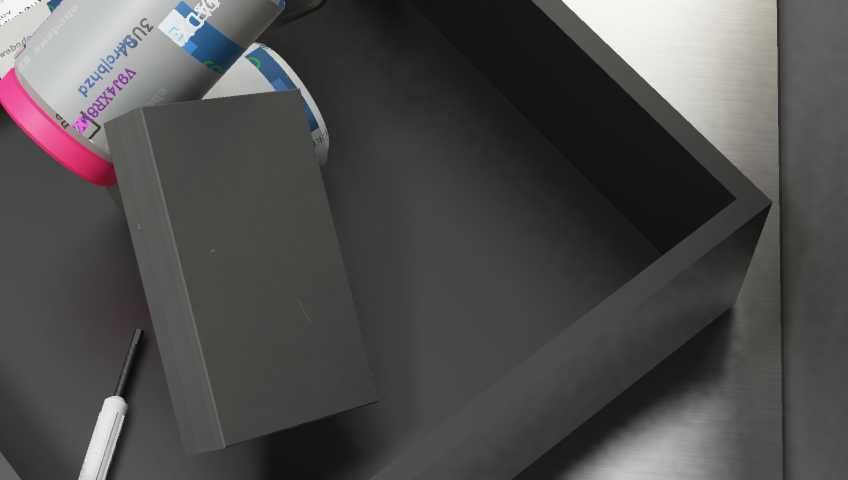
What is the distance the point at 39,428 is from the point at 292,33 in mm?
299

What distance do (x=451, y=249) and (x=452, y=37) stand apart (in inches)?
5.79

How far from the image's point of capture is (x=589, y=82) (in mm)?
947

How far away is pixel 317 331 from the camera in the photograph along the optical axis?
0.889 meters

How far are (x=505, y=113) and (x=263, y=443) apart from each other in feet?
0.848

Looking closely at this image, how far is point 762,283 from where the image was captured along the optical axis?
0.998 m

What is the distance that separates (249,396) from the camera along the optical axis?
0.851 meters

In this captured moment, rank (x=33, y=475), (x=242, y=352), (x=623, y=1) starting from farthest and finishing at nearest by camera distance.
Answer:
(x=623, y=1), (x=33, y=475), (x=242, y=352)

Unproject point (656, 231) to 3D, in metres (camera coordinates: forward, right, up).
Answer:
(0.990, 0.135, 0.005)

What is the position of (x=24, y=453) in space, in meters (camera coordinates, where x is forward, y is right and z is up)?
(0.944, -0.222, -0.119)

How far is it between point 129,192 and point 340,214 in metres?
0.186

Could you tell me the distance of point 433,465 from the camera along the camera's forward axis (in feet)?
2.692

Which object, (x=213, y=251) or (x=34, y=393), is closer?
(x=213, y=251)

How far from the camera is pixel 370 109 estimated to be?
1.051 m

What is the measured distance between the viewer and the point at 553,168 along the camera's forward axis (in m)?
1.031

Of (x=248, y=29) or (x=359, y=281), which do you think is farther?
(x=359, y=281)

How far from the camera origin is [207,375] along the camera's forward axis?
83.7 centimetres
